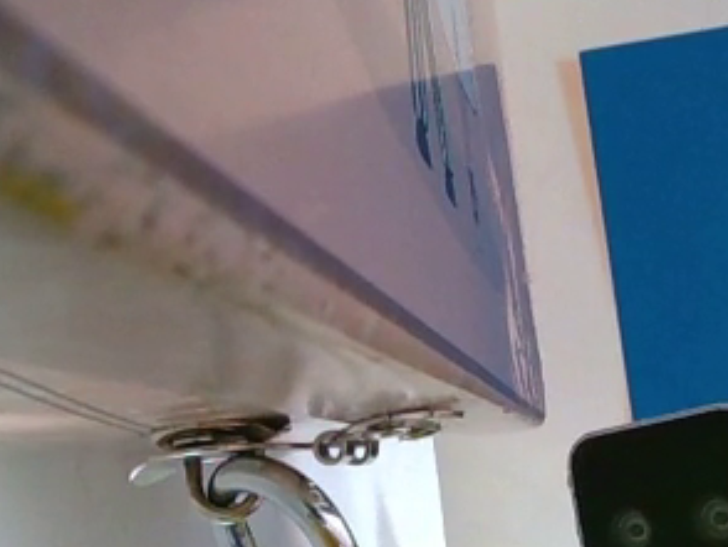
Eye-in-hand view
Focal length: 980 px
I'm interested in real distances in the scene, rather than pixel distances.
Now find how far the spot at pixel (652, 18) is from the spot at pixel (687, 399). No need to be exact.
27 centimeters

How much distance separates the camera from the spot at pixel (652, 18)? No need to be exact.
69 centimeters

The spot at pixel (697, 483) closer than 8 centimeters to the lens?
no

